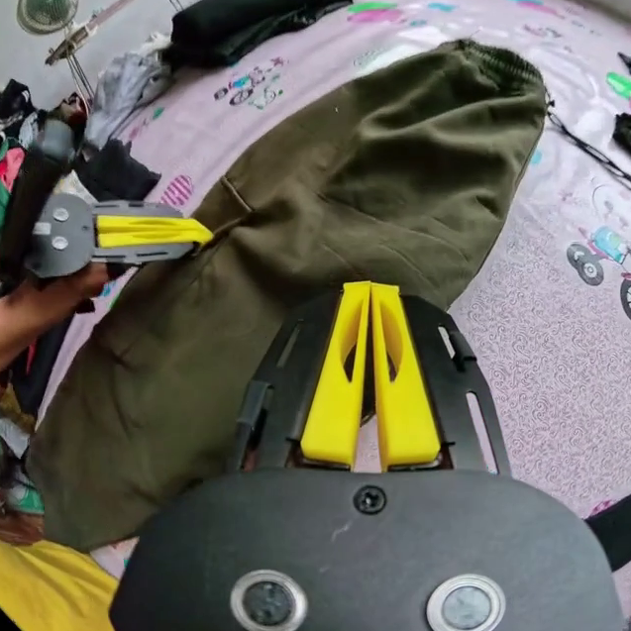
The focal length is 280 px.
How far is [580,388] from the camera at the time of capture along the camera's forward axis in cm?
22.1

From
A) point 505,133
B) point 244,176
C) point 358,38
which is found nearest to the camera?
point 505,133

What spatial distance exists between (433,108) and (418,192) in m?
0.14

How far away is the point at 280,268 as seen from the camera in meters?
0.28

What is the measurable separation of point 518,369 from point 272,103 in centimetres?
63.7

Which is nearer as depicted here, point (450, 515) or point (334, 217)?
point (450, 515)

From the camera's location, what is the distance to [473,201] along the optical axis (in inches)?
8.97

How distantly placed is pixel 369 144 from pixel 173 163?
464 mm

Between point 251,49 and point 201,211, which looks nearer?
point 201,211

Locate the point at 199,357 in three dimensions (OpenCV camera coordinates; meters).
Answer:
(-0.128, 0.047, 0.297)

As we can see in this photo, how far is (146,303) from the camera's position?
352mm

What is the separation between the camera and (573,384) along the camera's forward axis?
226mm

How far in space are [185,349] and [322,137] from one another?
30.6 cm

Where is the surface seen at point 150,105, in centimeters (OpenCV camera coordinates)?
(-60.8, -68.3, 69.9)

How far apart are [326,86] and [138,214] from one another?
0.44 m

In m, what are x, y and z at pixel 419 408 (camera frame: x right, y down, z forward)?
(0.027, 0.025, 0.069)

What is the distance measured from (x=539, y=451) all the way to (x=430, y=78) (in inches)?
18.80

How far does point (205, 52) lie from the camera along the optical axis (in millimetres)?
576

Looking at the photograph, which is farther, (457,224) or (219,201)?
(219,201)

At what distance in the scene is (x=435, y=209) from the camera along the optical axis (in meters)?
0.24

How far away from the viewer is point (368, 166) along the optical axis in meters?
0.27

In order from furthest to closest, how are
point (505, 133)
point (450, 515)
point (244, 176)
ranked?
point (244, 176)
point (505, 133)
point (450, 515)

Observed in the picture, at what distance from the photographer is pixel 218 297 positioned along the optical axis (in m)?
0.31
